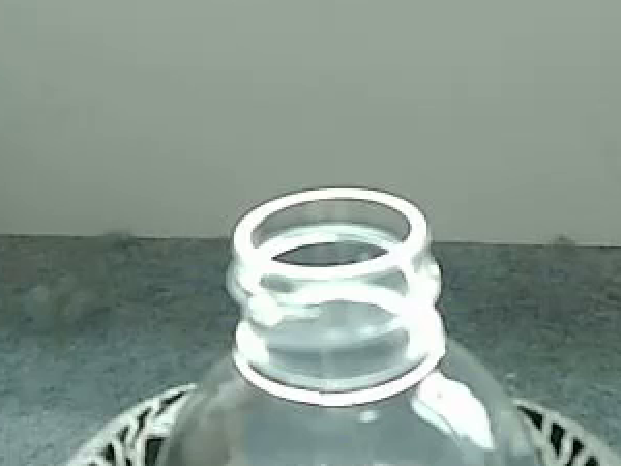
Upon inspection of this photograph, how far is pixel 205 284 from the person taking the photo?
0.479 meters

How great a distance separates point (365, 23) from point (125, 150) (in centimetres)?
15.6

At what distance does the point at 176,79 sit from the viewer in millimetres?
493

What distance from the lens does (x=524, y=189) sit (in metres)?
0.467

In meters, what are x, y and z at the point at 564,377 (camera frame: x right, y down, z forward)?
(0.102, 0.058, 0.370)

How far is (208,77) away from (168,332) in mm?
136

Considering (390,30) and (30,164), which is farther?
(30,164)

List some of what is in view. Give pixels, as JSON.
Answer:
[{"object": "upright bottle", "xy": [332, 357]}]

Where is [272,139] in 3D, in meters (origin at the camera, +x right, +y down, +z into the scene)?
(-0.020, -0.049, 0.494)

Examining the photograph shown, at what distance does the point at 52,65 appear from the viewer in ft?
1.670

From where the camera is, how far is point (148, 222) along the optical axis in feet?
1.765

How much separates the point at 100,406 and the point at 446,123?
212 mm

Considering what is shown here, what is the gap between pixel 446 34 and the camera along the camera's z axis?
44.3cm

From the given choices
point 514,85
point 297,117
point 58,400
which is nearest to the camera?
point 58,400

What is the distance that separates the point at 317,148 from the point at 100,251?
13.9cm

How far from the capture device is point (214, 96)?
491mm

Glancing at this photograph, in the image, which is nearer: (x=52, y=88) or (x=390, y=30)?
(x=390, y=30)

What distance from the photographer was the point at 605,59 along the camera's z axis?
0.428 metres
